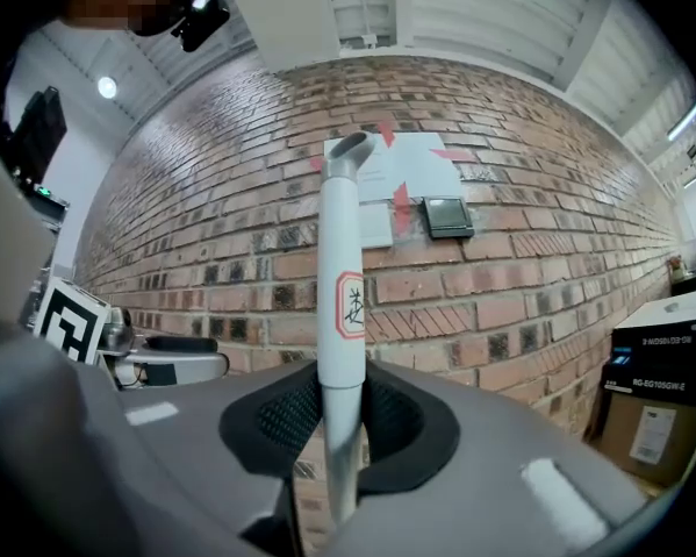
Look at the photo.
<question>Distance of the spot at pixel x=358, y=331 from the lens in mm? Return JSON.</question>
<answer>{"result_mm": 91}</answer>
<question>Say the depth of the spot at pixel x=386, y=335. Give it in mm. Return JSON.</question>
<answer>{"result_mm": 280}</answer>
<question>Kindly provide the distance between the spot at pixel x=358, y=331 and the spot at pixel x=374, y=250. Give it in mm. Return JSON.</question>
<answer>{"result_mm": 236}</answer>
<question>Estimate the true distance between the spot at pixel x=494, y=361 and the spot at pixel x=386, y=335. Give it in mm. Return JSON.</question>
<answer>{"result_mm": 206}</answer>
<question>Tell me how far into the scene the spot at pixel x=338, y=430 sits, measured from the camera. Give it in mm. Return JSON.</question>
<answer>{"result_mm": 83}</answer>
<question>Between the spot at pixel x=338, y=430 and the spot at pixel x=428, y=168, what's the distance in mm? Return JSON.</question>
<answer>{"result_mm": 450}</answer>
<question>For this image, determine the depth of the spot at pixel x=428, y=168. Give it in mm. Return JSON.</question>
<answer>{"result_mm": 330}</answer>
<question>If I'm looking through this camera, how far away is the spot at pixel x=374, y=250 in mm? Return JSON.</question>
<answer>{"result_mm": 309}</answer>
